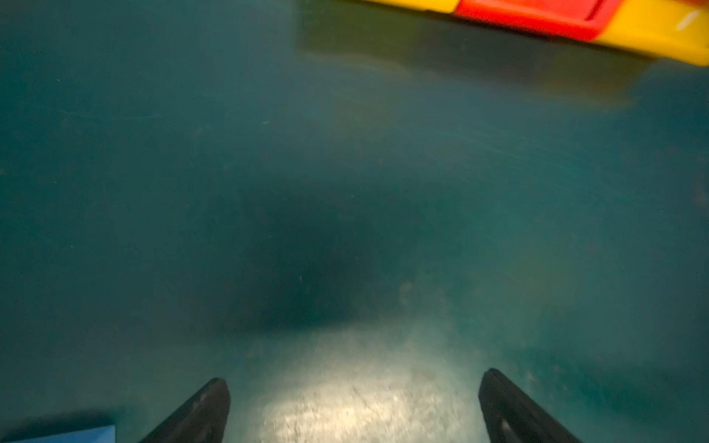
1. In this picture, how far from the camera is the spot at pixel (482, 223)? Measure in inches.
About 7.8 in
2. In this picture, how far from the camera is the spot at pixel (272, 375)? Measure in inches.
About 6.4 in
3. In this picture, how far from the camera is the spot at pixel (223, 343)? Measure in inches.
About 6.3 in
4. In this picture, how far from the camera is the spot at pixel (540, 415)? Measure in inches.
About 2.7 in
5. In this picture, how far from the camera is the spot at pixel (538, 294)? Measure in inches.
About 7.8 in
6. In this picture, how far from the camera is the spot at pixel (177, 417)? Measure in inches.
About 2.9 in
